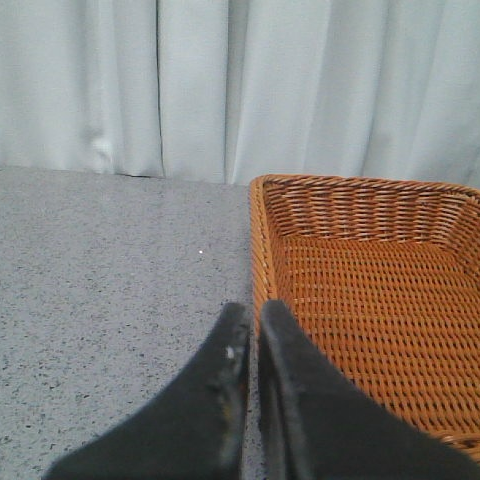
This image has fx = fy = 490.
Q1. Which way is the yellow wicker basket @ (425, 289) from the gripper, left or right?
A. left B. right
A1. B

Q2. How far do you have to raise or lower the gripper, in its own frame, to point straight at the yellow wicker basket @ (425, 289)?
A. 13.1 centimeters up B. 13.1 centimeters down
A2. B

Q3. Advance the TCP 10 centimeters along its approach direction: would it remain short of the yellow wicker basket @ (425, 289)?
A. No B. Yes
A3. B

